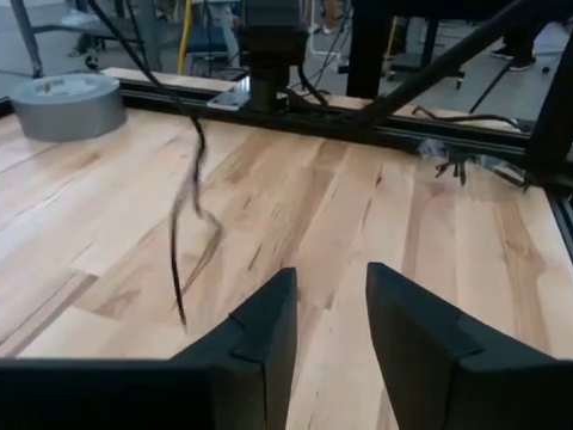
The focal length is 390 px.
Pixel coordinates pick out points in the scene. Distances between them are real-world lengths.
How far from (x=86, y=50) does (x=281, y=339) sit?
4094 millimetres

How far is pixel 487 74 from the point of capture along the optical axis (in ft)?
11.154

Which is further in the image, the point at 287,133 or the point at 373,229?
the point at 287,133

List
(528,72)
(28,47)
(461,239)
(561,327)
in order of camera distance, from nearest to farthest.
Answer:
(561,327), (461,239), (28,47), (528,72)

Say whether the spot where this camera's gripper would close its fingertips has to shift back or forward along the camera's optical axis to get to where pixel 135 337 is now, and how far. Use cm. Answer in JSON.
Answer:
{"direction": "forward", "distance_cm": 14.7}

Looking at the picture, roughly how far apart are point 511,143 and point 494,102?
8.958 feet

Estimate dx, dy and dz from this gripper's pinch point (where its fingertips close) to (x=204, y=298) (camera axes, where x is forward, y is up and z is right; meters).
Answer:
(0.177, -0.041, -0.073)

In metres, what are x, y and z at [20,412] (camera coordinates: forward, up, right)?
(0.035, -0.018, -0.024)

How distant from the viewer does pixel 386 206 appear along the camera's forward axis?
15.45 inches

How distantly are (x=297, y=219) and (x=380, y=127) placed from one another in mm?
212

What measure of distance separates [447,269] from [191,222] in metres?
0.229

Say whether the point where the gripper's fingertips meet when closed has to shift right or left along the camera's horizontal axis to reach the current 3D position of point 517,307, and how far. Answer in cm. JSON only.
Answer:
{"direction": "right", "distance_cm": 16.1}

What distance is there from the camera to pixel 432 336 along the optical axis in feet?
0.216

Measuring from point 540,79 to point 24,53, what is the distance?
454.0 cm

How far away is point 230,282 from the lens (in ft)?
0.984

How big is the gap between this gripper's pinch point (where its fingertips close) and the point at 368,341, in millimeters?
167

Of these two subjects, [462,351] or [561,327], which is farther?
[561,327]

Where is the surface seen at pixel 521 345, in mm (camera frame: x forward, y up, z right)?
(62, -21, 38)

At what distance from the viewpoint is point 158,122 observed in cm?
55.8

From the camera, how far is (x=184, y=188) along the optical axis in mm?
412

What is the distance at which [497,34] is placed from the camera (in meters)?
0.401

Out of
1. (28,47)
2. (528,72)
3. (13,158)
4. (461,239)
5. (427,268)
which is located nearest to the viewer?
(427,268)

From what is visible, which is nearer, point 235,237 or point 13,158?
point 235,237

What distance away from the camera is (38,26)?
9.395 feet

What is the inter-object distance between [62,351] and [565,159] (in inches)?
20.63

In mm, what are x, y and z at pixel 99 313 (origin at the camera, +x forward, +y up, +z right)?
(273, -70, -132)

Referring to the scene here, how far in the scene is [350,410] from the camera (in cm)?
21.8
